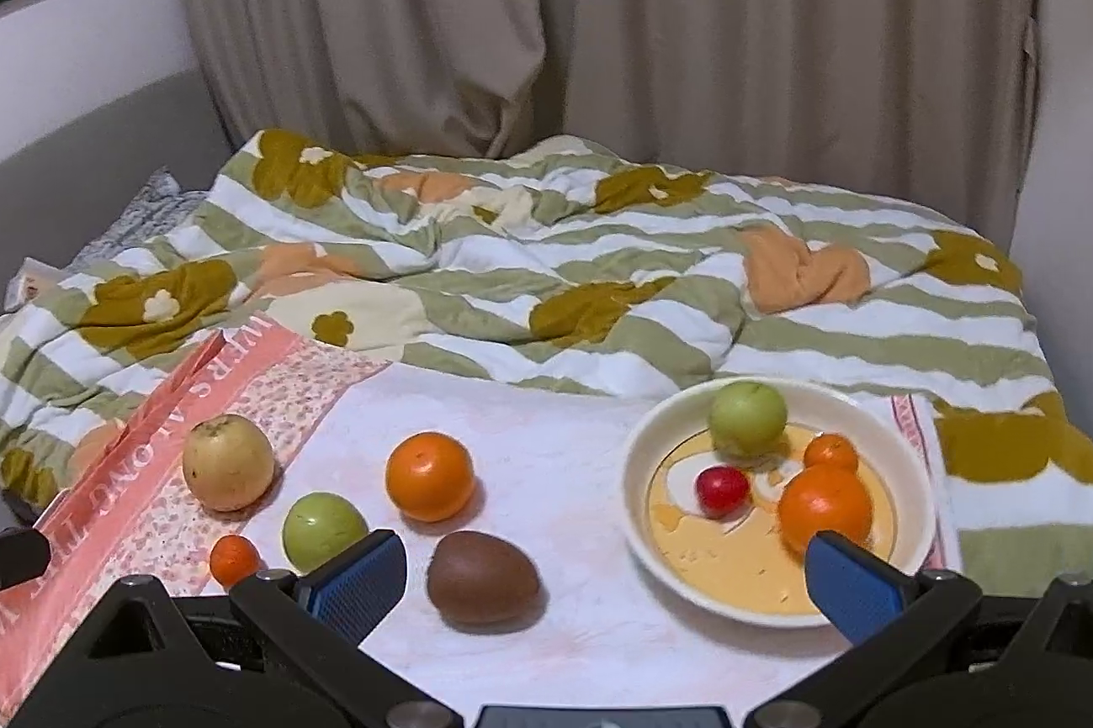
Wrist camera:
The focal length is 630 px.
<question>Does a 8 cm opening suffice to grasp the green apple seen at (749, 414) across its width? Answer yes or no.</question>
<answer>Yes.</answer>
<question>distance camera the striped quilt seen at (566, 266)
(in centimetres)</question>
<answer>Approx. 102.5 cm.</answer>
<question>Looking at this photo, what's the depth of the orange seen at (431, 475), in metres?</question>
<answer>Approx. 0.375 m.</answer>
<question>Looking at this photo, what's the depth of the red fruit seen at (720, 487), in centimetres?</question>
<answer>Approx. 37.4 cm.</answer>
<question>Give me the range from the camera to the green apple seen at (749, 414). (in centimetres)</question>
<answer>Approx. 39.5 cm.</answer>
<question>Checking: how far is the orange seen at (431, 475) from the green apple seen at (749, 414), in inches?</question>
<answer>Approx. 8.0 in.</answer>
